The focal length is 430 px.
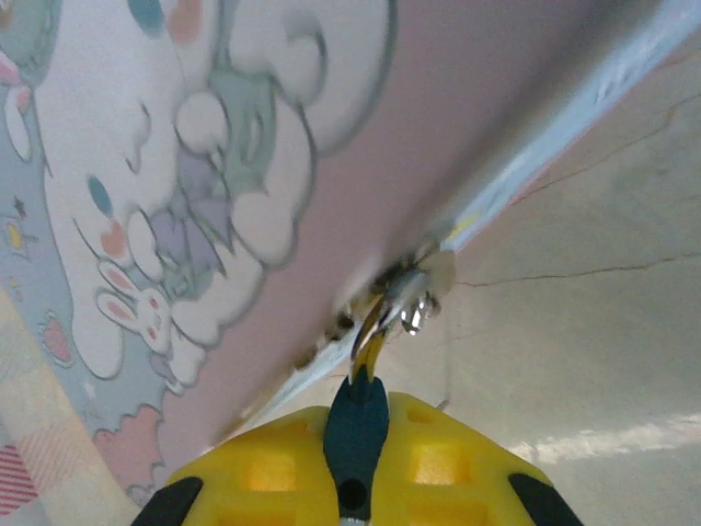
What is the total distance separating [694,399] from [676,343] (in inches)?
0.52

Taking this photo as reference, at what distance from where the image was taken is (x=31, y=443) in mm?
515

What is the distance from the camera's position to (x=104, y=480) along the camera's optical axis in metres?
0.37

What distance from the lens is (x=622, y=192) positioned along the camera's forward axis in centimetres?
9.1

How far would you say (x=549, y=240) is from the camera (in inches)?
4.05

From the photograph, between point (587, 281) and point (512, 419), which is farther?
point (512, 419)

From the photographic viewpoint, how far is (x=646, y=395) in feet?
0.32

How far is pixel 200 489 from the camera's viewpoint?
60 millimetres

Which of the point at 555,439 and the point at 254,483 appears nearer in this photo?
the point at 254,483

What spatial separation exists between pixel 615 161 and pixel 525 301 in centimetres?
3.9

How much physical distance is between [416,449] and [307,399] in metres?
0.11

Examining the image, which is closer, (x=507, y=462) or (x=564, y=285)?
(x=507, y=462)

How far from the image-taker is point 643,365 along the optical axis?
3.83 inches

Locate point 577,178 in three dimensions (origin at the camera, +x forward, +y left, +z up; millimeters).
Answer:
(96, -52, 19)

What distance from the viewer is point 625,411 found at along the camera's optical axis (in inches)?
4.02

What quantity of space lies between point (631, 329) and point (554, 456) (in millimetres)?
43

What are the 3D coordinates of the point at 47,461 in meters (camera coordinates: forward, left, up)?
(0.488, 0.341, -0.226)
